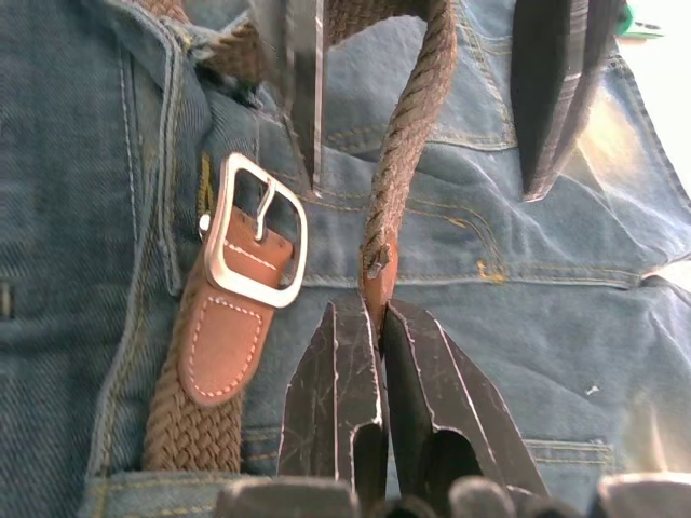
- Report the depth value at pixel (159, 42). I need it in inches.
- roughly 5.8 inches
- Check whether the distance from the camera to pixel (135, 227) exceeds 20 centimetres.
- no
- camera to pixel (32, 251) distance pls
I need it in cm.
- roughly 12.1 centimetres
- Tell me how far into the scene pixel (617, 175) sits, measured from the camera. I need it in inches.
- roughly 12.7 inches
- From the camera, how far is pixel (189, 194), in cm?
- roughly 14.1 centimetres
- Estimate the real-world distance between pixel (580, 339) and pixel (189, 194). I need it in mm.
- roughly 216 millimetres
